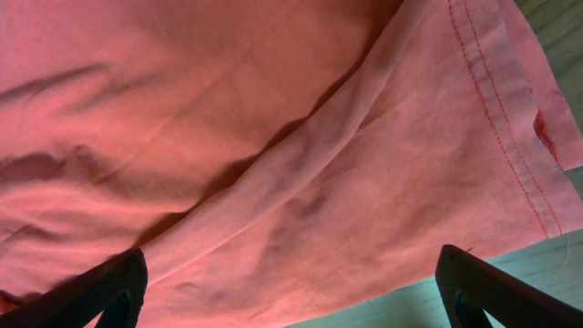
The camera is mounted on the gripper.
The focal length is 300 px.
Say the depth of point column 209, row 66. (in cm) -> 15.9 centimeters or so.
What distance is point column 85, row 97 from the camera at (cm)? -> Depth: 17.6 centimeters.
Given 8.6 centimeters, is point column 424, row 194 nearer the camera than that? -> No.
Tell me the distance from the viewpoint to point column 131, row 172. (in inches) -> Roughly 7.7 inches.
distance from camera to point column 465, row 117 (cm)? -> Estimated at 14.6 centimeters.
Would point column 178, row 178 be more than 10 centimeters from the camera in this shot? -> Yes.
